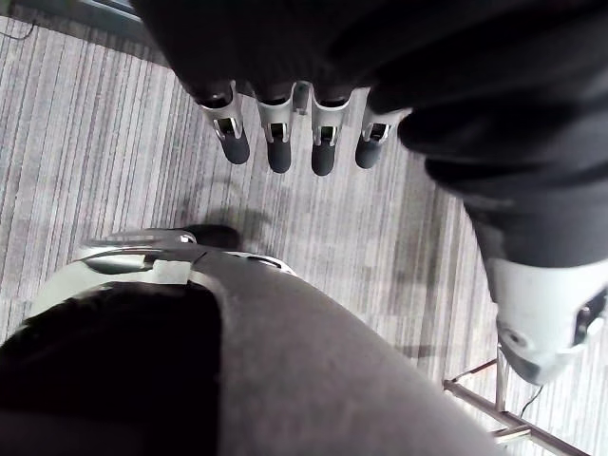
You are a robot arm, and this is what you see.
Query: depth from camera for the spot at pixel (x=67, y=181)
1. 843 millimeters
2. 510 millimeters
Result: 2.
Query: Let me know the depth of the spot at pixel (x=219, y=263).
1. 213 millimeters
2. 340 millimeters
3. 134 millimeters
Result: 3.
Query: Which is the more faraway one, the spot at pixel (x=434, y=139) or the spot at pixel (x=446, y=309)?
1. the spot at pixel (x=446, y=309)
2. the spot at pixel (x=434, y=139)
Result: 1.
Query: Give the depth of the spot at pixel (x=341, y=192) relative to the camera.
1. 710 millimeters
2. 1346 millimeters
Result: 1.
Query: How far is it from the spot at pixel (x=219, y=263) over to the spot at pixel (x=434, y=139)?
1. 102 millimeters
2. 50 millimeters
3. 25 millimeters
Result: 1.
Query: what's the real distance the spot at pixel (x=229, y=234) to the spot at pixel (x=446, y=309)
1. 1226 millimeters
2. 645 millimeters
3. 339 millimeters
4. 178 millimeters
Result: 2.
